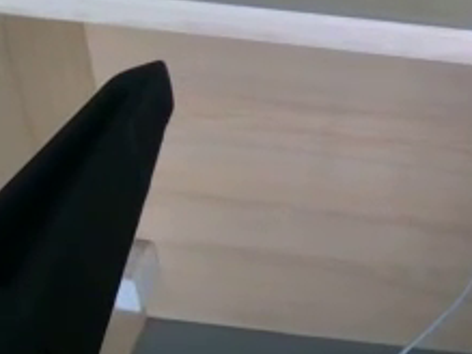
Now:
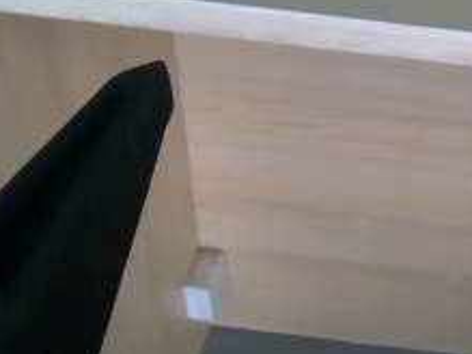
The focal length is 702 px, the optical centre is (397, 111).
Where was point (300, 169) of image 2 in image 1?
[216, 159]
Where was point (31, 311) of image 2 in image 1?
on the gripper
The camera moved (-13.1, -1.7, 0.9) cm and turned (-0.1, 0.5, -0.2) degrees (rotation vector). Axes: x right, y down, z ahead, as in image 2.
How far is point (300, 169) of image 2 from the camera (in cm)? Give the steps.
Match in image 1: (216, 159)
Lens distortion: small
Corrected for the turn = (216, 159) rotated by (0.1, -0.5, 0.2) degrees = (209, 157)
Disparity in x = 209 - 300 = -91 px
Pixels from centre = 209 - 397 = -188 px
Depth = (focal length * move right - pixels from centre * move ahead) / disparity = (702 * (-13.1) - (-188) * 0.9) / (-91) = (-9196.2 - (-169.2)) / (-91) = -9027 / (-91) = 99.2 cm
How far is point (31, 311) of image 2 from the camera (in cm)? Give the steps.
Match in image 1: it moves with the camera, so can't triangulate
Estimated depth: about 7.8 cm
